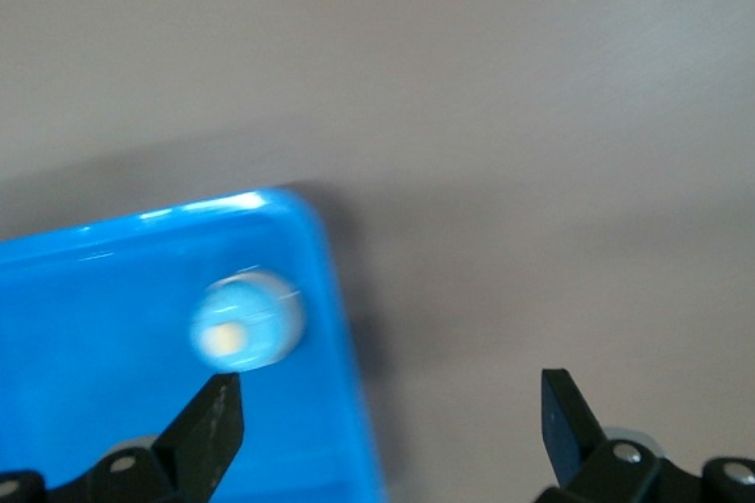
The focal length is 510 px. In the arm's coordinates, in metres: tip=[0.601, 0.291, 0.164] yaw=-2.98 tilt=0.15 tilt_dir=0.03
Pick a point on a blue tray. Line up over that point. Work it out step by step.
Blue tray: pixel (100, 366)
Where the gripper would land: (444, 261)
Error right in the picture ≈ -0.251 m
Error up in the picture ≈ -0.082 m
Picture right, in the arm's axes = (cos(yaw), sin(yaw)) = (cos(-2.98), sin(-2.98)) = (-0.987, -0.161)
Picture up, in the arm's axes = (-sin(yaw), cos(yaw)) = (0.161, -0.987)
Move = error right × picture right + error up × picture up = -0.251 × (-0.987, -0.161) + (-0.082) × (0.161, -0.987) = (0.235, 0.121) m
New position = tip + move = (0.601, 0.291) + (0.235, 0.121) = (0.836, 0.412) m
Distance to move = √(0.235² + 0.121²) = 0.264 m
Lined up to begin with (within 0.02 m)? 0.264 ≥ 0.02, so no
